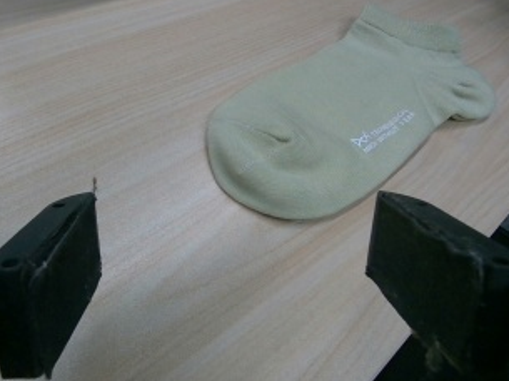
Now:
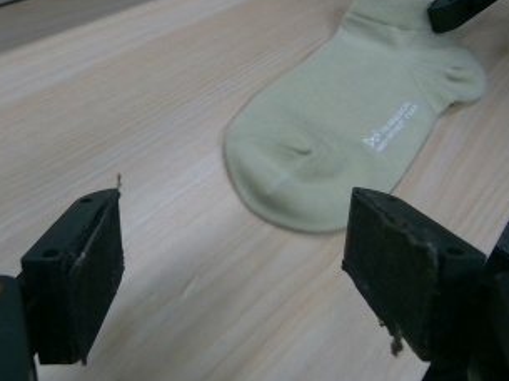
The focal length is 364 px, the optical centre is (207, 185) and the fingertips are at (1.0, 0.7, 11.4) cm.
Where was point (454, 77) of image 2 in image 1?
[460, 93]
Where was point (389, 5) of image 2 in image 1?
[396, 22]
